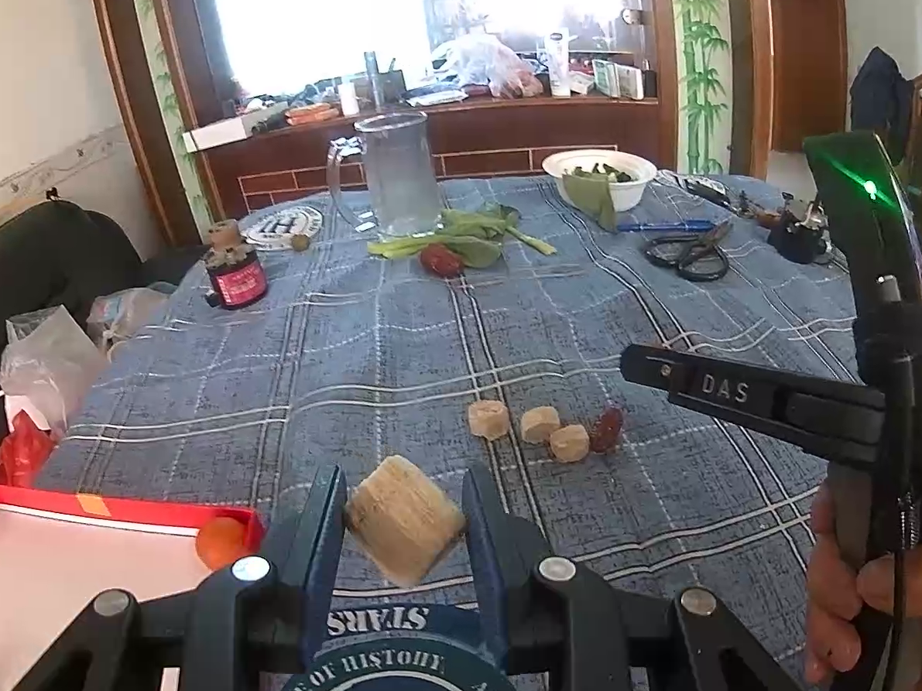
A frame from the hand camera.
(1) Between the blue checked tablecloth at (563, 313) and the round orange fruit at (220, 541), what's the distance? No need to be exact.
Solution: 0.31m
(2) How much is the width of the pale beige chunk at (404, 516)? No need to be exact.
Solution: 0.03m
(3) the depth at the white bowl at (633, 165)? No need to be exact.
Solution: 0.55m
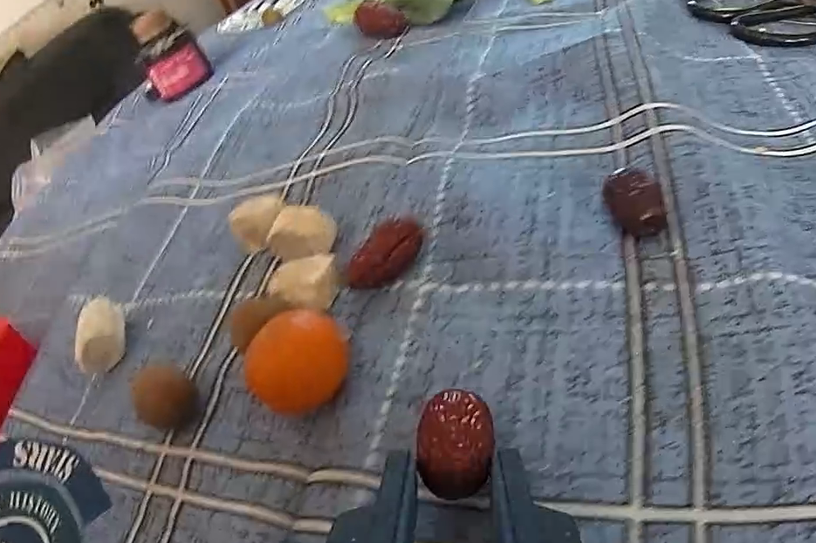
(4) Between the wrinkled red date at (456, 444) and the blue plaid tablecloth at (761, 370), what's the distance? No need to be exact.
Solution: 0.08m
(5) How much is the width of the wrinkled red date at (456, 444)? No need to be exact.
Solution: 0.02m
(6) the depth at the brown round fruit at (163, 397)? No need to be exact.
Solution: 0.16m
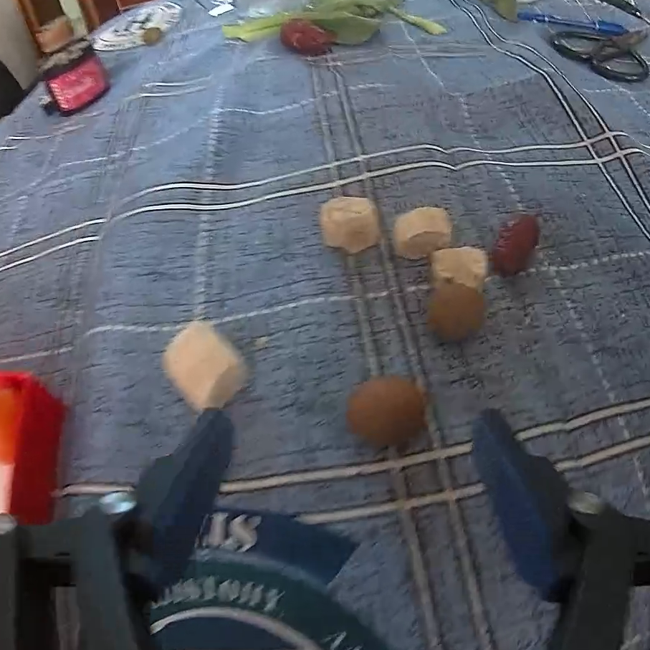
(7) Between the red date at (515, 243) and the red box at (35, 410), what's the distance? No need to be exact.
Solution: 0.21m
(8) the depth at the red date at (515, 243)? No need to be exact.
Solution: 0.18m
